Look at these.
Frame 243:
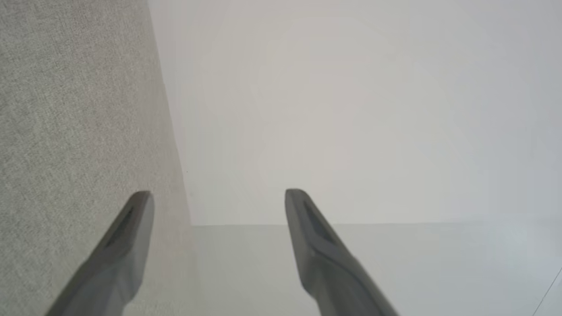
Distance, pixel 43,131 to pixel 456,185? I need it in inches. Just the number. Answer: 33.6
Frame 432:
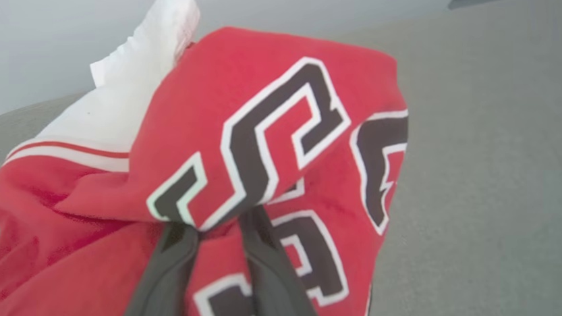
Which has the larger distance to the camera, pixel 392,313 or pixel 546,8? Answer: pixel 546,8
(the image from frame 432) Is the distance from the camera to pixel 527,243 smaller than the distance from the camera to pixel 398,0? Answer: Yes.
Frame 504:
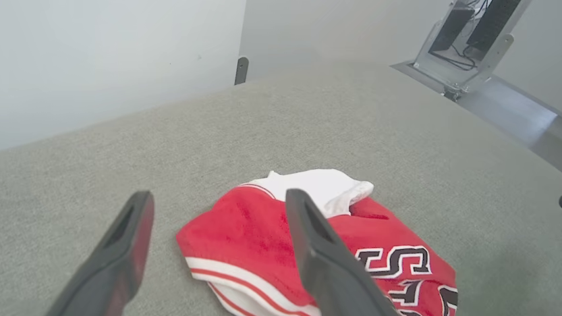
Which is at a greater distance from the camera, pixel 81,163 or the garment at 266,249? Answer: pixel 81,163
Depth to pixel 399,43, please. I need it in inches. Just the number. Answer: 51.6
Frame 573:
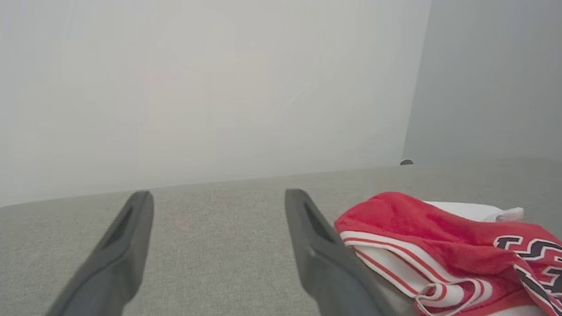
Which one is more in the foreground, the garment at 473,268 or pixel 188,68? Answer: garment at 473,268
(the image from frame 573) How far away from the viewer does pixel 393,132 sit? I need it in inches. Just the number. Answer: 33.7
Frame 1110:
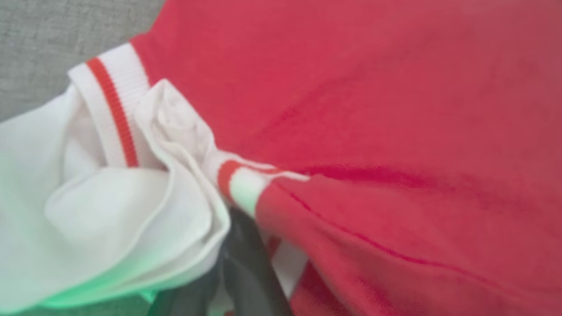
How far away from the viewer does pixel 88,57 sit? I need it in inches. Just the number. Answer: 3.7
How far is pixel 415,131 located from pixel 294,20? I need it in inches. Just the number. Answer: 2.6
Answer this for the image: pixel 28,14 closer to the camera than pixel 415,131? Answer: Yes.
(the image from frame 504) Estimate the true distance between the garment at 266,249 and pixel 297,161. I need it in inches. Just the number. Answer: 6.2
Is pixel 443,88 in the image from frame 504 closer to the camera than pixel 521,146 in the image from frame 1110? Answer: No.
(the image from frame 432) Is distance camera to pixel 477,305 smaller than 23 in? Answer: Yes.
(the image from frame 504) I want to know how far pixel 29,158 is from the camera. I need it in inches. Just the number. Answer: 12.7
